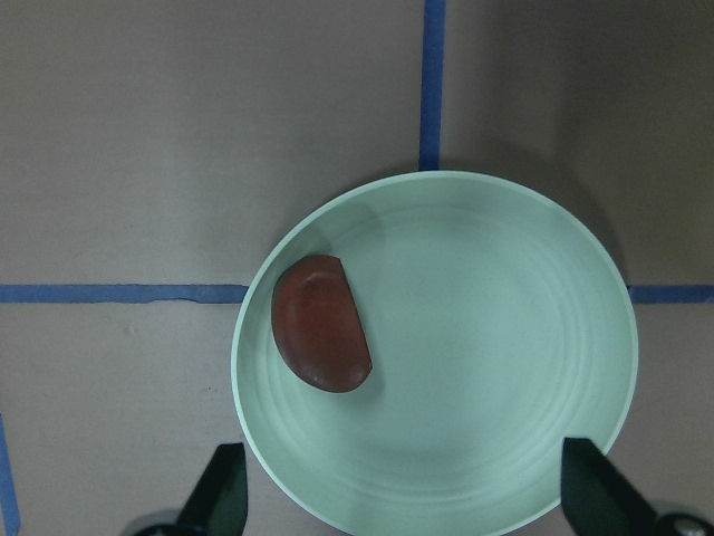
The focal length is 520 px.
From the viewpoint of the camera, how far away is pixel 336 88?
0.801 feet

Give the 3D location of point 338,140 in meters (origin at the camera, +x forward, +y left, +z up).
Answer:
(0.250, 0.010, 0.063)

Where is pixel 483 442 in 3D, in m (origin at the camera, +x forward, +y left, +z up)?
(0.286, -0.068, -0.095)

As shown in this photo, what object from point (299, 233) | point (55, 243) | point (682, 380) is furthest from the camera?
point (682, 380)

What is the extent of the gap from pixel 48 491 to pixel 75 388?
69 mm

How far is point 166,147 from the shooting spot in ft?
0.820

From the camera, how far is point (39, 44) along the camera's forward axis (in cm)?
23.8

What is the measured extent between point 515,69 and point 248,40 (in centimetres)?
12.6

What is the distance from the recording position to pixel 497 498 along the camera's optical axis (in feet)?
0.929

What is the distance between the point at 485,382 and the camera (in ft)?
0.910

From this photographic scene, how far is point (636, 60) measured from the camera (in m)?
0.243

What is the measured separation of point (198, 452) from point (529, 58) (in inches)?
10.54

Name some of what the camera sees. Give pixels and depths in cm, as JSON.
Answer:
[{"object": "reddish-brown bun", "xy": [320, 340], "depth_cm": 23.1}, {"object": "green bowl", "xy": [502, 335], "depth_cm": 27.1}]

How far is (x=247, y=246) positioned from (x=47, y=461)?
17.1cm

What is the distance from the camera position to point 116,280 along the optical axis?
0.265m

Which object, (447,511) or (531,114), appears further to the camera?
(447,511)

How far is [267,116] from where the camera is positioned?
247 millimetres

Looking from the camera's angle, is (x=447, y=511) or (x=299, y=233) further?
(x=447, y=511)
